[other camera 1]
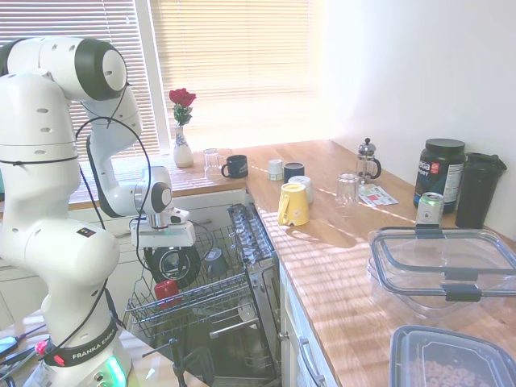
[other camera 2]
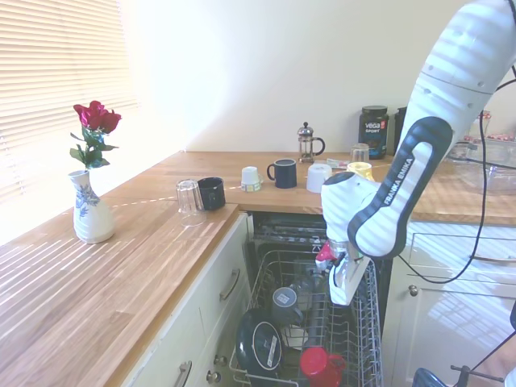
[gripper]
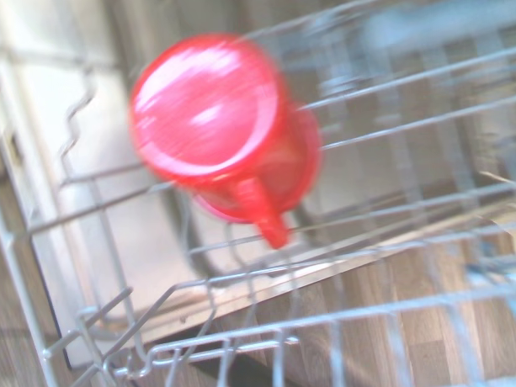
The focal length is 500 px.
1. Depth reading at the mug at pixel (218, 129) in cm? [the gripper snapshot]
~24.7cm
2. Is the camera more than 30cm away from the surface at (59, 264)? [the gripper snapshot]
yes
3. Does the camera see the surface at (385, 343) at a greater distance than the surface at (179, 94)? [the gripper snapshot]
yes
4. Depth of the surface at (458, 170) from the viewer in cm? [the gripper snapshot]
~42.6cm
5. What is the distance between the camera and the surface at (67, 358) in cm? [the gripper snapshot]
~49.0cm
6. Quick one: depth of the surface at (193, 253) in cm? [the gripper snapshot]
~46.9cm
